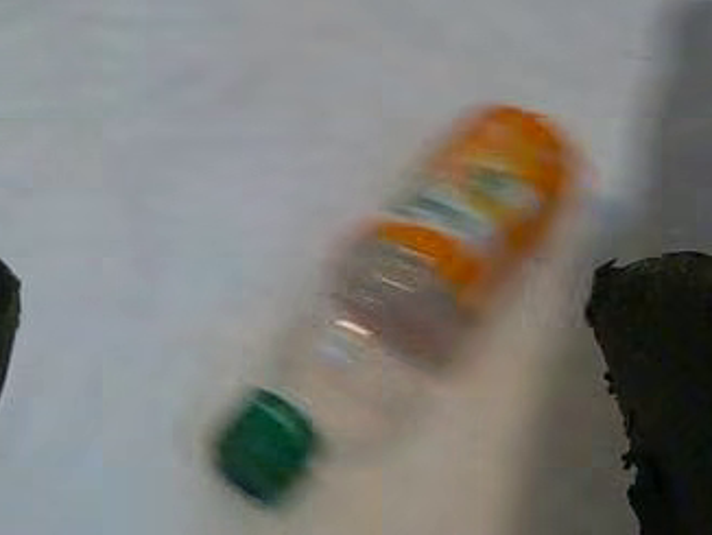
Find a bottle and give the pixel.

(x=418, y=271)

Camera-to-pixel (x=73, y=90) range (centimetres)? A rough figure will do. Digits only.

38

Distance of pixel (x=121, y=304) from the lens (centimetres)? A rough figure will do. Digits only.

31

